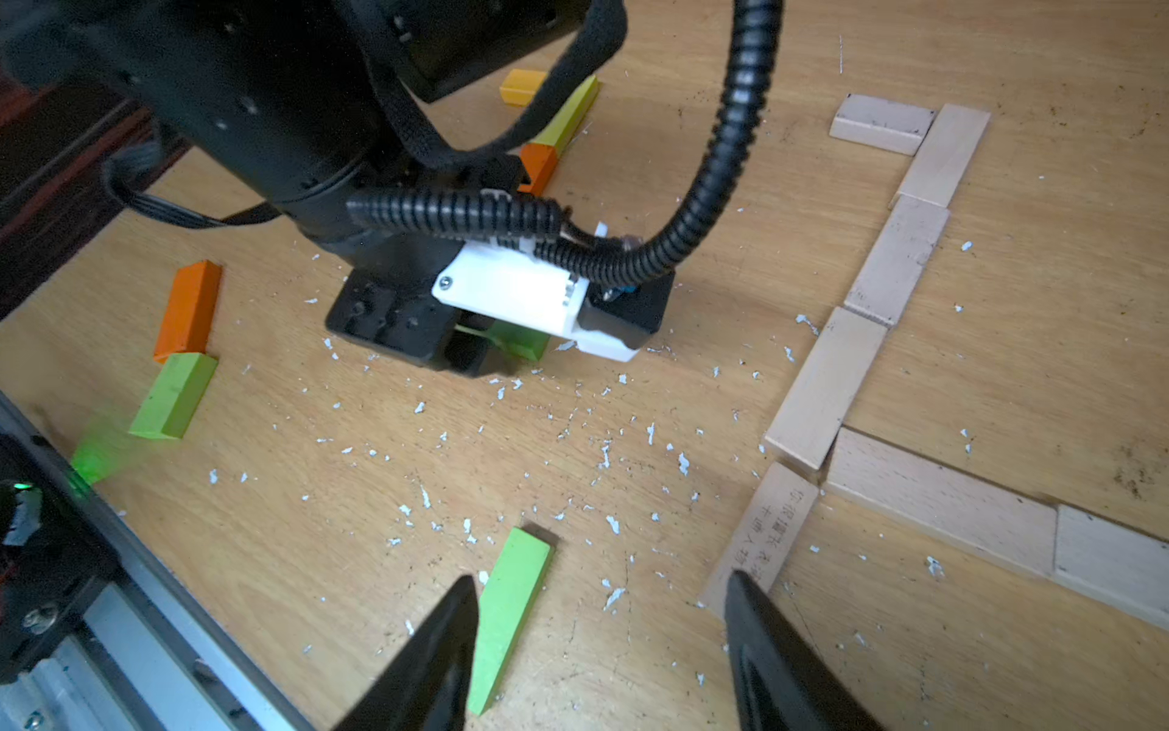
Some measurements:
In this image, which is closer: the flat green block at (512, 608) or the orange block at (189, 310)? Tell me briefly. Answer: The flat green block is nearer the lens.
Kindly provide the distance between the light green block at (175, 395) and the flat green block at (512, 608). Tell me briefly. Answer: About 11.7 in.
Which is nearer in depth, the printed pale block at (765, 532) or the light green block at (175, 395)? Tell me briefly. Answer: Going with the printed pale block.
will need to grip the orange block at (189, 310), how wide is it
Tell me briefly. Answer: It measures about 1.5 in.
How far does the orange block at (189, 310) sit from the printed pale block at (765, 532)? Tell me briefly. Answer: Around 17.8 in.
